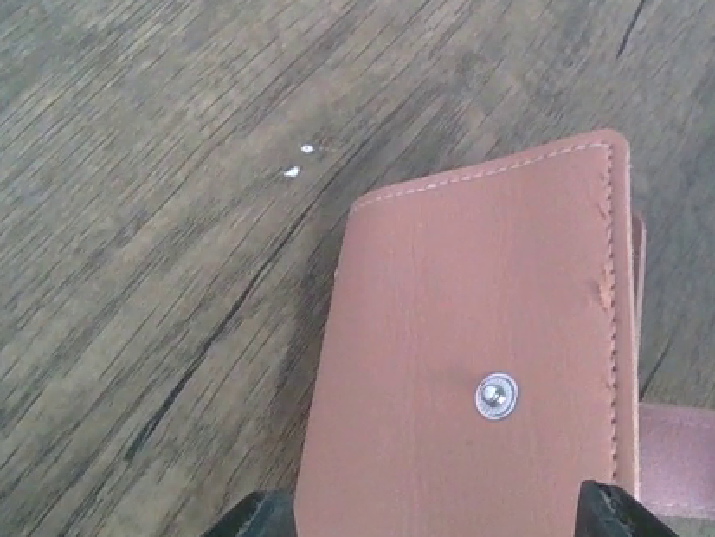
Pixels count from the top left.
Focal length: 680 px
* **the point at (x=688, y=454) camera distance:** 12 cm
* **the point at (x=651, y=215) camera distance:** 20 cm
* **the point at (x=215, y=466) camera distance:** 16 cm
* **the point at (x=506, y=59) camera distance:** 21 cm
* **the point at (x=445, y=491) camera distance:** 12 cm
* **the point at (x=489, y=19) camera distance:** 22 cm
